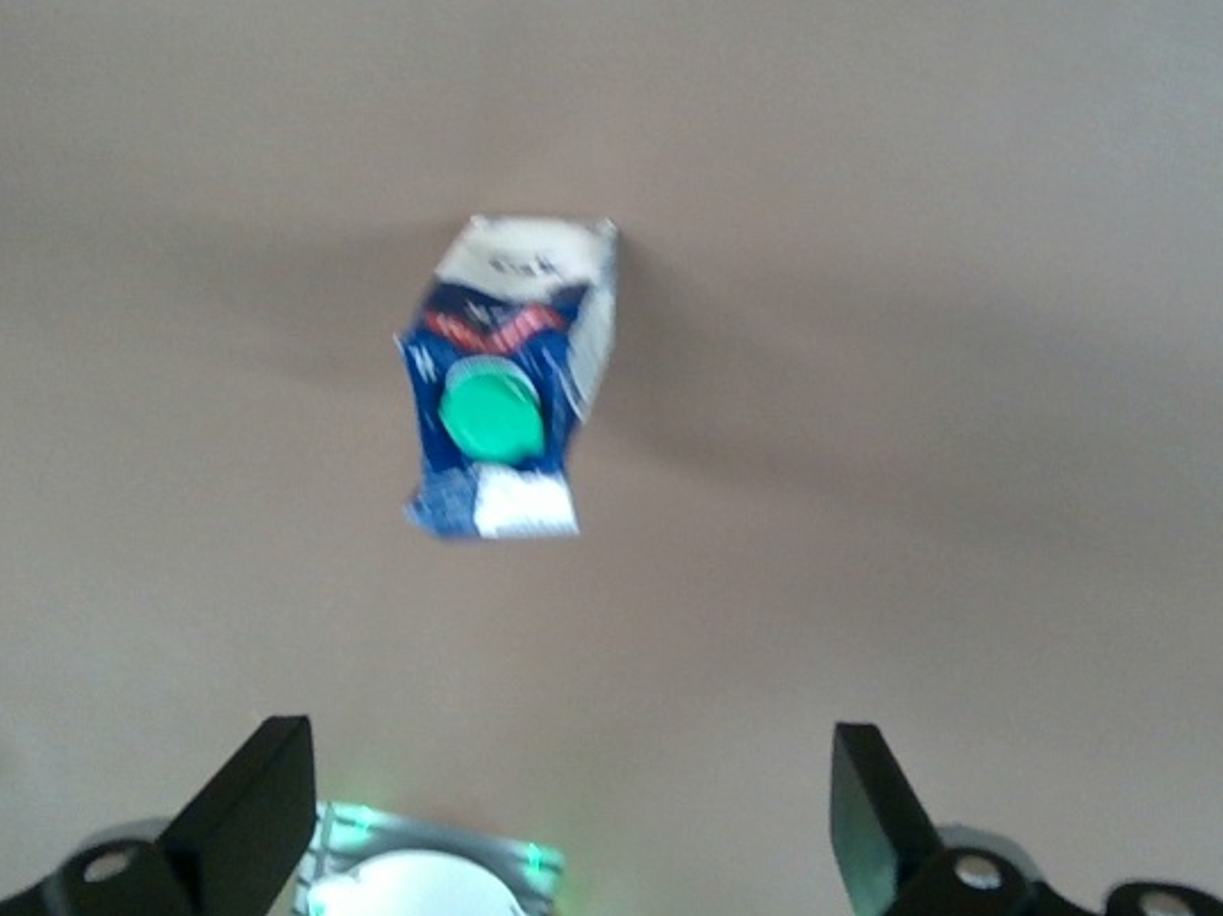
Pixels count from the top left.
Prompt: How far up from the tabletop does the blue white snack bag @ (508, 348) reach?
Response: About 7.7 inches.

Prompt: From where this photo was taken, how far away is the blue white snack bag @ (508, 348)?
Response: About 12.4 inches.

